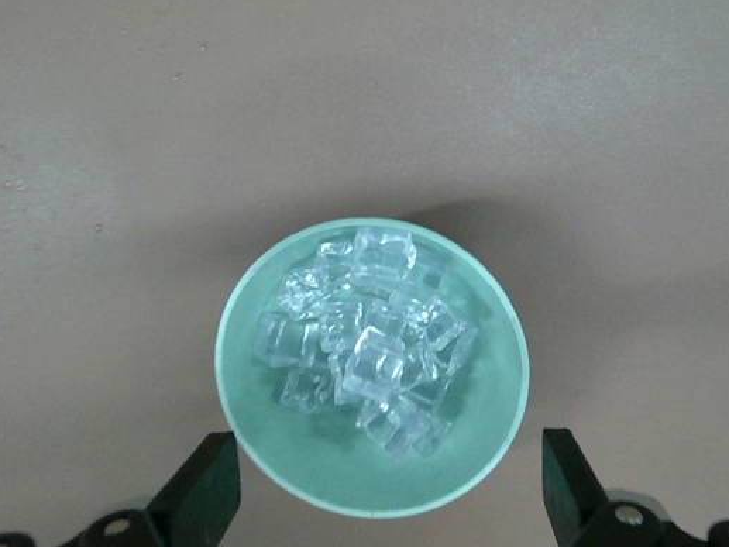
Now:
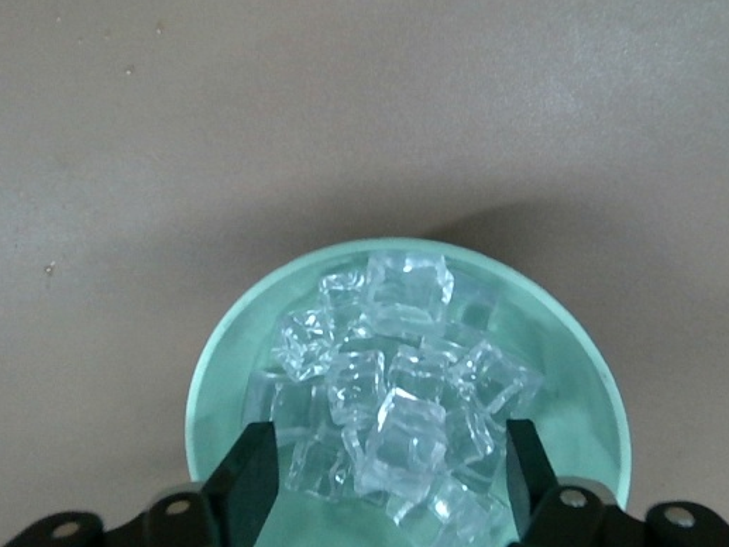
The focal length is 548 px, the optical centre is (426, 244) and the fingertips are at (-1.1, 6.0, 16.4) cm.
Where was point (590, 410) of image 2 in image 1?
[506, 355]
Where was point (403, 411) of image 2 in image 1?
[374, 345]
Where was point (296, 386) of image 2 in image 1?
[295, 325]
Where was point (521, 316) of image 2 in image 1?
[464, 283]
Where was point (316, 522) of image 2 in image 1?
[301, 431]
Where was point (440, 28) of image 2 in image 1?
[419, 66]
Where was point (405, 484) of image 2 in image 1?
[372, 392]
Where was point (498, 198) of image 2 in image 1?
[454, 195]
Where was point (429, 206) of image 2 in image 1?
[402, 197]
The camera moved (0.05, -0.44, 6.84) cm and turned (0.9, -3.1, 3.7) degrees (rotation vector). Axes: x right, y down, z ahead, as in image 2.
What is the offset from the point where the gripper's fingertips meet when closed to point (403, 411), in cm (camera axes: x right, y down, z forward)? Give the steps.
Match in image 1: (374, 345)
Lens distortion: small
With the camera's turn undone = (374, 345) rotated by (-0.9, 3.1, -3.7) degrees = (411, 356)
Parallax in y = 356 - 411 = -55 px
Pixels from centre = 356 - 244 = 112 px
Depth = (focal length * move down - pixels from centre * move ahead) / parallax = (548 * (-0.44) - 112 * 6.84) / (-55) = (-241.12 - 766.08) / (-55) = -1007.2 / (-55) = 18.3 cm
Right of the camera = (x - centre x) * depth / focal length = (403 - 426) * 18.3 / 548 = -0.8 cm
Down from the camera = (y - centre y) * depth / focal length = (411 - 244) * 18.3 / 548 = 5.6 cm
From the fingertips = (right, down, depth) - fingertips = (-0.8, 5.6, 18.3) - (-1.1, 6.0, 16.4) = (0.3, -0.4, 1.9) cm
Between the fingers? no
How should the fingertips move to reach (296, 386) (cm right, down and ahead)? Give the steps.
Match in image 1: (295, 325)
Lens distortion: small
With the camera's turn undone = (295, 325) rotated by (-0.9, 3.1, -3.7) degrees = (331, 340)
Parallax in y = 340 - 386 = -46 px
Pixels from centre = 340 - 244 = 96 px
Depth = (focal length * move down - pixels from centre * move ahead) / parallax = (548 * (-0.44) - 96 * 6.84) / (-46) = (-241.12 - 656.64) / (-46) = -897.76 / (-46) = 19.5 cm
Right of the camera = (x - centre x) * depth / focal length = (296 - 426) * 19.5 / 548 = -4.6 cm
Down from the camera = (y - centre y) * depth / focal length = (386 - 244) * 19.5 / 548 = 5.1 cm
From the fingertips = (right, down, depth) - fingertips = (-4.6, 5.1, 19.5) - (-1.1, 6.0, 16.4) = (-3.5, -0.9, 3.1) cm
Between the fingers? no
